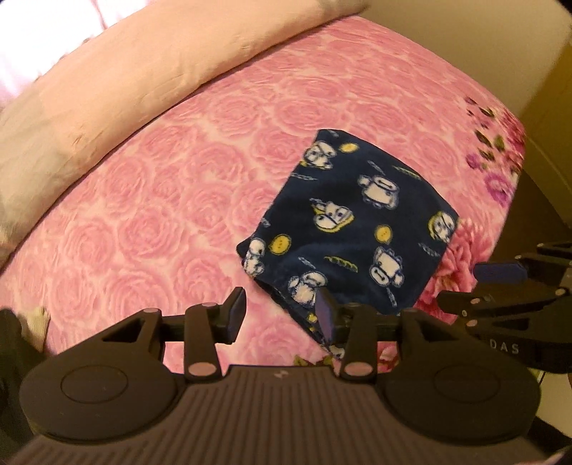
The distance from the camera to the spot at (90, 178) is 49.6 centimeters.
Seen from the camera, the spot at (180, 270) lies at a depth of 41.2 centimeters.
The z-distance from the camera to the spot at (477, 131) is 54.5 centimeters.
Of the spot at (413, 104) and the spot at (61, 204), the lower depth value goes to the spot at (61, 204).
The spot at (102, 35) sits 69.5 centimeters from the camera.
